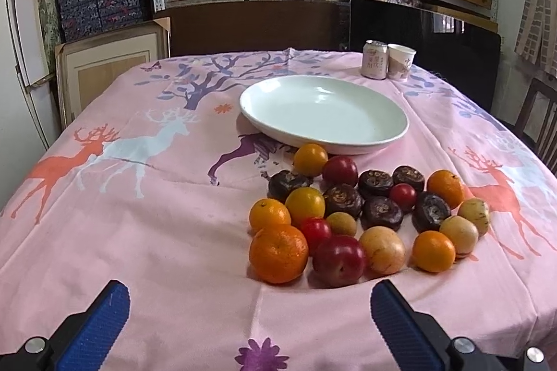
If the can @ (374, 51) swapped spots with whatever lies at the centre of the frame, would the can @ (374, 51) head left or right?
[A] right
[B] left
[B] left
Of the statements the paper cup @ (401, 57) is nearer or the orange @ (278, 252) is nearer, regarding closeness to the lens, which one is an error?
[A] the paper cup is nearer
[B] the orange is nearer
[A] the paper cup is nearer
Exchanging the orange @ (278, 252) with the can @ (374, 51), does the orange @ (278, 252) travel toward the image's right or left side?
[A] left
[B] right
[B] right
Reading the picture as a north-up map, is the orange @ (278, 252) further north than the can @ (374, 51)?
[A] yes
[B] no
[B] no
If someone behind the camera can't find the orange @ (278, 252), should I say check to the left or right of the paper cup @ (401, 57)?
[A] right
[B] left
[B] left
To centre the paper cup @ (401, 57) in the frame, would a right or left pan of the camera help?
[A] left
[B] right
[B] right
